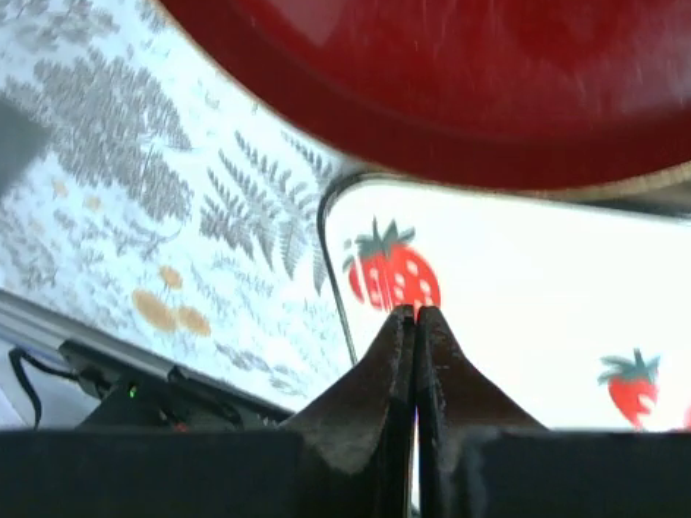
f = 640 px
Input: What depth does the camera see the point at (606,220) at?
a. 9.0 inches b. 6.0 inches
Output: a. 9.0 inches
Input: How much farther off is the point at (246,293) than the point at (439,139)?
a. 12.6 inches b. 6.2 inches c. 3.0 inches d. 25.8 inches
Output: b. 6.2 inches
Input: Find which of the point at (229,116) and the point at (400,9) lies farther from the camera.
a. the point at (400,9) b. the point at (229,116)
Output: b. the point at (229,116)
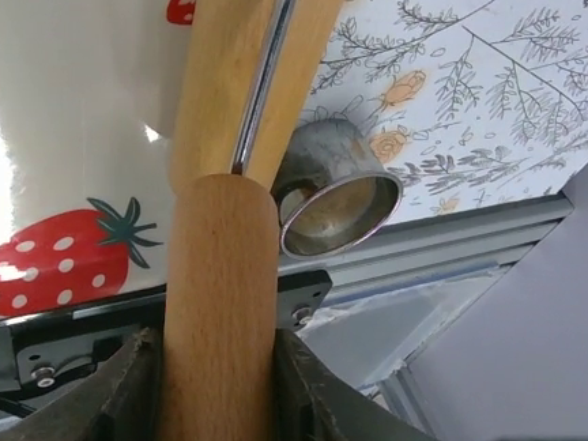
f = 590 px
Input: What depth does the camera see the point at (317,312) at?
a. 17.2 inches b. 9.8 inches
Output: a. 17.2 inches
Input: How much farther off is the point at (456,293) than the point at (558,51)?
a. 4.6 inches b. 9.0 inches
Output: b. 9.0 inches
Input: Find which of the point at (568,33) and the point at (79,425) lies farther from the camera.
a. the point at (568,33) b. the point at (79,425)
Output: a. the point at (568,33)
